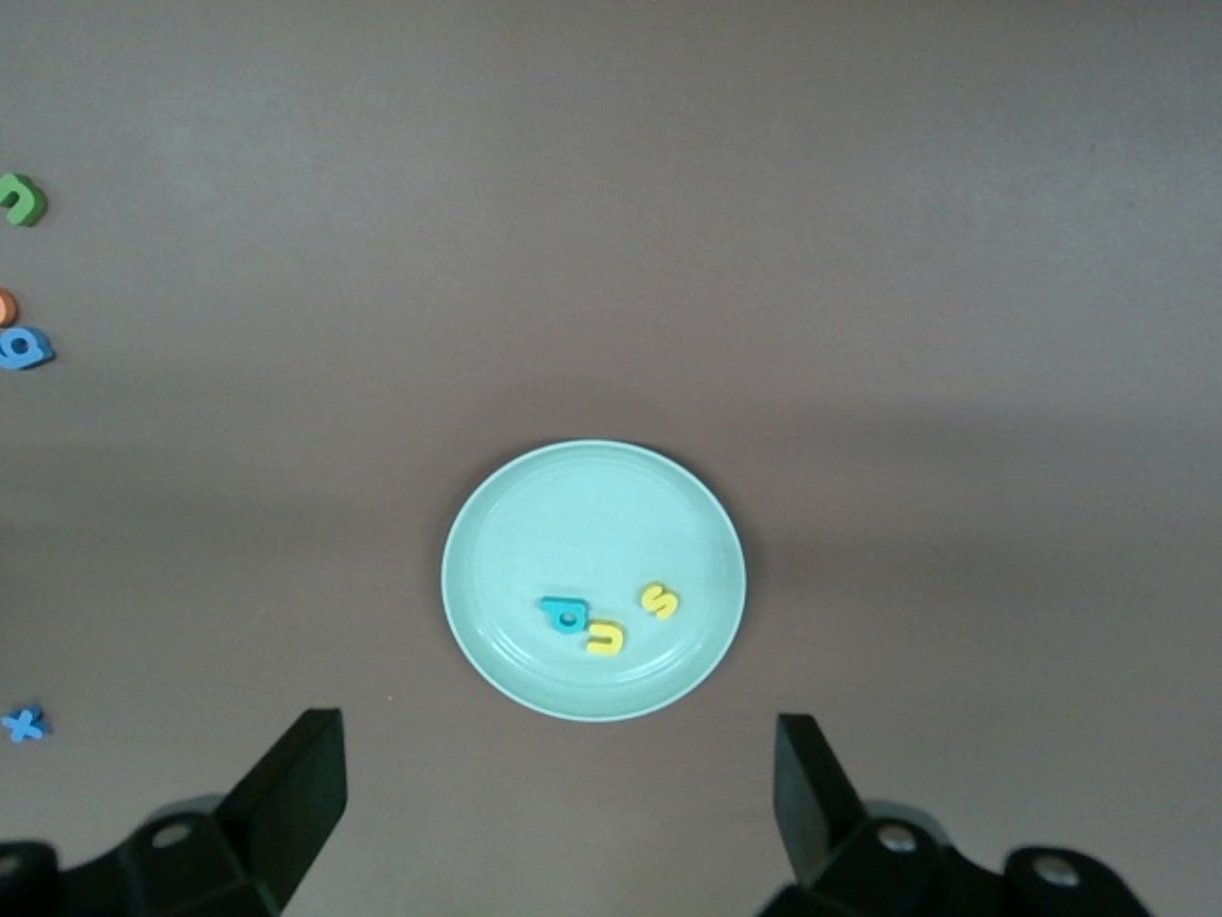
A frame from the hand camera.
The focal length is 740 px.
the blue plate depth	49.2 centimetres.
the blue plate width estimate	19.6 centimetres.
